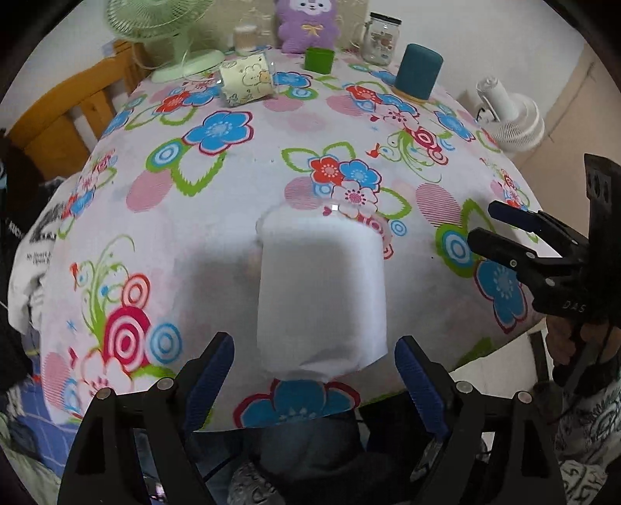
The spot at pixel (149, 370) or the spot at pixel (510, 338), farther from camera?
spot at pixel (510, 338)

The spot at pixel (515, 302) or the spot at pixel (199, 327), farther from camera?
spot at pixel (515, 302)

The white cup @ (321, 291) or the spot at pixel (326, 206), farther from camera?
spot at pixel (326, 206)

The spot at pixel (500, 183) or the spot at pixel (256, 381), farther from camera?
spot at pixel (500, 183)

